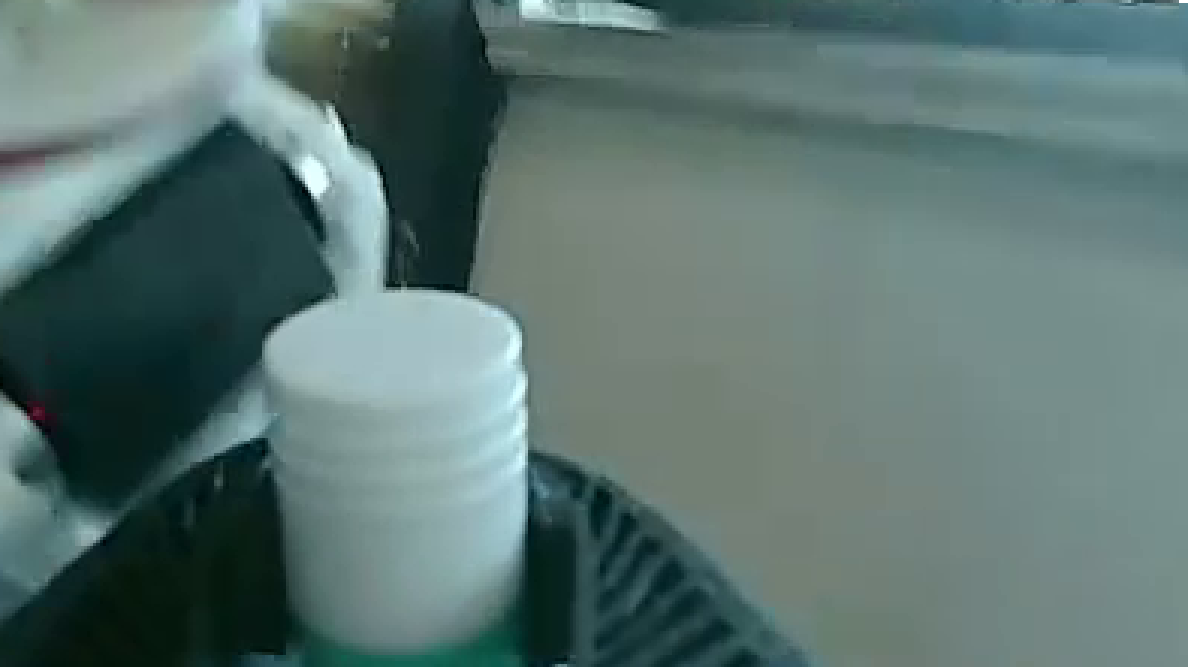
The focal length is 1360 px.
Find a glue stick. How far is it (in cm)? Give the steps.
Pixel: (393, 384)
Edges: (301, 627), (517, 613)
Apparent span = √((517 − 301)² + (627 − 613)²) = 216 px
Real span ≈ 1.8 cm
Distance = focal length × real span ÷ apparent span = 1360 × 1.8 ÷ 216 = 11.3 cm
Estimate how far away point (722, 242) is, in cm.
63.4
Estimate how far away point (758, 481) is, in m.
0.61
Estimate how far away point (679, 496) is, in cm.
64.9
